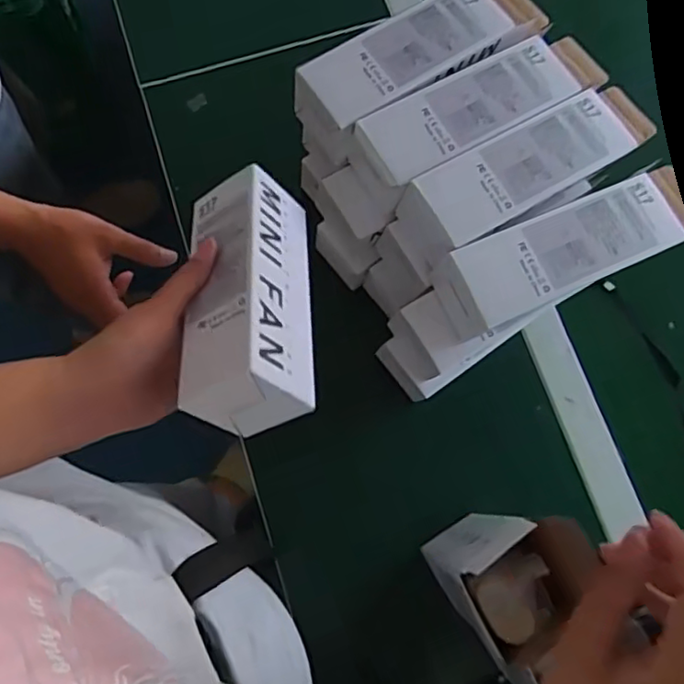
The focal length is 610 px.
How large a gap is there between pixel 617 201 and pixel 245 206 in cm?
27.6

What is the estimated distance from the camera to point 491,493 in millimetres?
586

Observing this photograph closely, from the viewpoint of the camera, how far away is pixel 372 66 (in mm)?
482

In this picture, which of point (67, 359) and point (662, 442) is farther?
point (662, 442)

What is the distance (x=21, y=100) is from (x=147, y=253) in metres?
0.659

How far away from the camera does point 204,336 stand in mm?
385

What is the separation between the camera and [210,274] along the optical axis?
15.89 inches

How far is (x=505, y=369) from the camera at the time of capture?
23.74 inches

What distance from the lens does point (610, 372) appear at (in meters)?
0.613

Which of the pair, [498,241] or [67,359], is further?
[498,241]

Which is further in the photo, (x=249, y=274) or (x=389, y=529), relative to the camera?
(x=389, y=529)

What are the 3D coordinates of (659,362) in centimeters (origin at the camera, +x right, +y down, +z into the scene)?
(32.0, 2.1, 61.9)

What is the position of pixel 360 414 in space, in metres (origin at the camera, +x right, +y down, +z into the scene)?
(0.018, 0.070, 0.598)

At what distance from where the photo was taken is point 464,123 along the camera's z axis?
0.473 metres

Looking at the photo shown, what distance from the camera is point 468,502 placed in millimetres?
585

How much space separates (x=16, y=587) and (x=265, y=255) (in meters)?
0.253

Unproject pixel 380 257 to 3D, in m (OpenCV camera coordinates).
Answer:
(0.036, -0.078, 0.573)

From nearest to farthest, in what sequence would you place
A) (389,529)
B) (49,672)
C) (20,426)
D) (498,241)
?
(49,672)
(20,426)
(498,241)
(389,529)

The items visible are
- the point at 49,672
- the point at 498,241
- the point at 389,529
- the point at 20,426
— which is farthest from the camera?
the point at 389,529

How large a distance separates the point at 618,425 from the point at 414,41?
406 mm

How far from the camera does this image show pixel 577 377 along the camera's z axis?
2.013ft

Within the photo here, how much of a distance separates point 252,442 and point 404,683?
25.0 centimetres

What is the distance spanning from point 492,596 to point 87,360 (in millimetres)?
299
